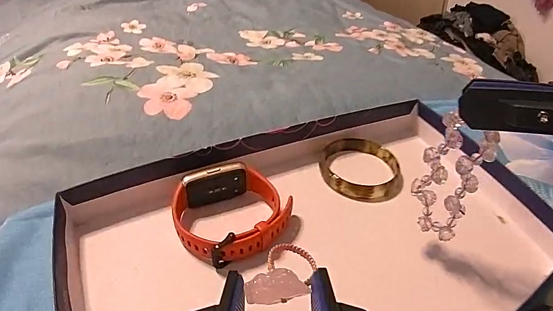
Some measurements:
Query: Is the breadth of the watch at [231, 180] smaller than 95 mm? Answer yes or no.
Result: yes
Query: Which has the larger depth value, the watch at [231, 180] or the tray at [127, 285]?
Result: watch
